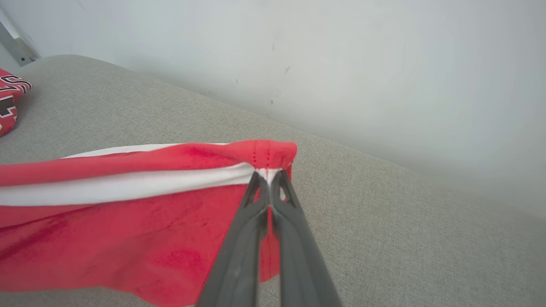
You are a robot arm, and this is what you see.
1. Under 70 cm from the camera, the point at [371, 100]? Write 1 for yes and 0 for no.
1
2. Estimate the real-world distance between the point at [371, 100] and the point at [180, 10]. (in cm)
About 40.1 cm apart.
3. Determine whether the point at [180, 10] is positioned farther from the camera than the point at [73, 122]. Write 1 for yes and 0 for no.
1
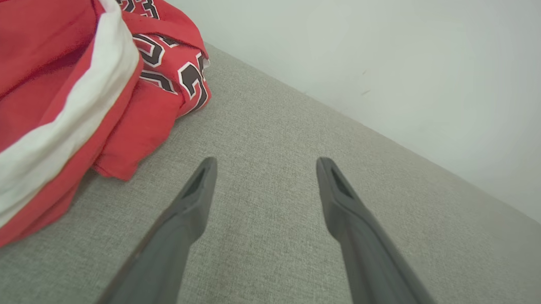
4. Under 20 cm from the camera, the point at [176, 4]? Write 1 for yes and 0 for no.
0
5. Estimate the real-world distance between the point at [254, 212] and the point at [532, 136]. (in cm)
About 74.6 cm apart.
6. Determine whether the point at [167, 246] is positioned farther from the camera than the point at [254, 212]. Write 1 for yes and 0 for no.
0
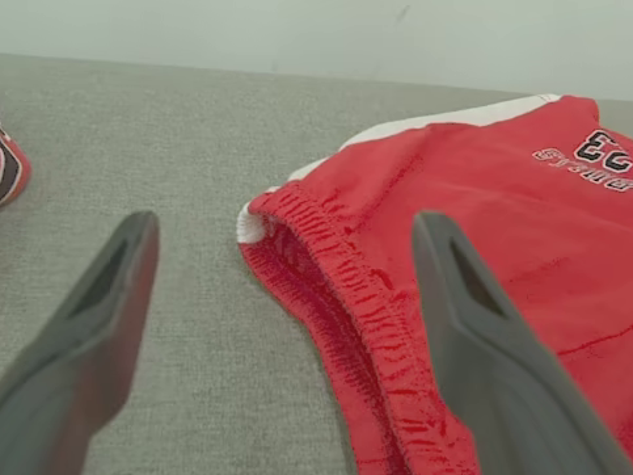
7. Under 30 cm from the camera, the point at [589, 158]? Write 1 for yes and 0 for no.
0
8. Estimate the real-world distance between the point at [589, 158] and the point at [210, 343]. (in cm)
About 25.0 cm apart.
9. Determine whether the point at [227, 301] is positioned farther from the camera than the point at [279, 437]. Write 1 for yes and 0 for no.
1
